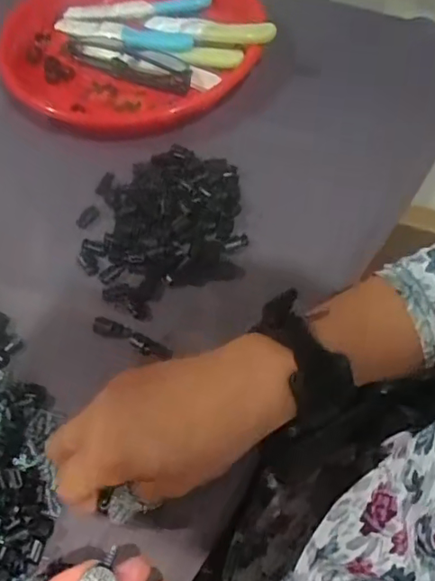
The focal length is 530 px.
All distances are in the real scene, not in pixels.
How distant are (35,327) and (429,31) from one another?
500 mm

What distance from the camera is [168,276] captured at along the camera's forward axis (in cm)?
41.3

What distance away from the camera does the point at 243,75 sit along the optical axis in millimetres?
526

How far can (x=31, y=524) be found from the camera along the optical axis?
0.313 metres

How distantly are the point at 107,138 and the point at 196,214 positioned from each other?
0.456ft

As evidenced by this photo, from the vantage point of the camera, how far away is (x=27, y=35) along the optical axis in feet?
1.909

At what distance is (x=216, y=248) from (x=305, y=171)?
202mm

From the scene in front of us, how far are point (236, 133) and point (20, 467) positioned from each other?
361 mm

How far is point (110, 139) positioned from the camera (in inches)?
20.12

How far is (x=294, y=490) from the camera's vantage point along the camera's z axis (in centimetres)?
40.5

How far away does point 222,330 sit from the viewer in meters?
0.388

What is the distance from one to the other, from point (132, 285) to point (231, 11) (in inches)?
14.64

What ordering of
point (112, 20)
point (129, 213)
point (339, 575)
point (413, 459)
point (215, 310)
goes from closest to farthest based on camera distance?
point (339, 575), point (413, 459), point (215, 310), point (129, 213), point (112, 20)

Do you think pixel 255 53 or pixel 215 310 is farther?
pixel 255 53

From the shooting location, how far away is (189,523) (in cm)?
31.2

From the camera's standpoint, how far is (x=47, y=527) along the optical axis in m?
0.315

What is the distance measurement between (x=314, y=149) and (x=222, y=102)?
0.341 ft

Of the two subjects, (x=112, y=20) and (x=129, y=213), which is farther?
(x=112, y=20)

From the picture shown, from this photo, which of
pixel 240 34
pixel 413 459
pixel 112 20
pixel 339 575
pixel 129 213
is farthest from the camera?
pixel 112 20

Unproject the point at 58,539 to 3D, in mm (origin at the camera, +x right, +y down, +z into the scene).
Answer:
(-98, 153, 316)

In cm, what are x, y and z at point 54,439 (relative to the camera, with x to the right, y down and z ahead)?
(-9.2, 8.4, 29.3)

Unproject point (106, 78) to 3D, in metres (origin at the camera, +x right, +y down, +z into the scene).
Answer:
(-0.110, -0.208, 0.549)

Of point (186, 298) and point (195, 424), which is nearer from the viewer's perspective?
point (195, 424)
